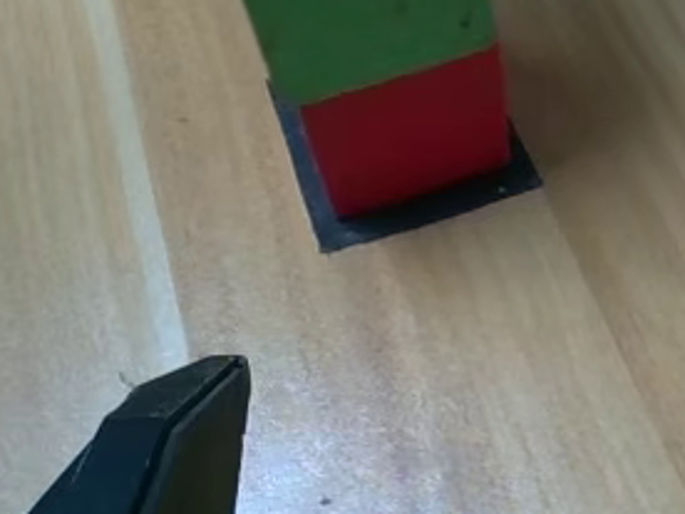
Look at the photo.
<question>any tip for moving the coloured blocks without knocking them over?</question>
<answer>grip gently, move slowly</answer>
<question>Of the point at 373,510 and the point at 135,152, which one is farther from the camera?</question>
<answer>The point at 135,152.</answer>
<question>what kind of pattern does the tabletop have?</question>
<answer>light wood grain</answer>
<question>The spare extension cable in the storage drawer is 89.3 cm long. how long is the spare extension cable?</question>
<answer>89.3 cm</answer>
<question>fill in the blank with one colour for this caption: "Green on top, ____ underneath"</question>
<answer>Red</answer>
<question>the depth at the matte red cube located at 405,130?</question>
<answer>Approx. 18.6 cm.</answer>
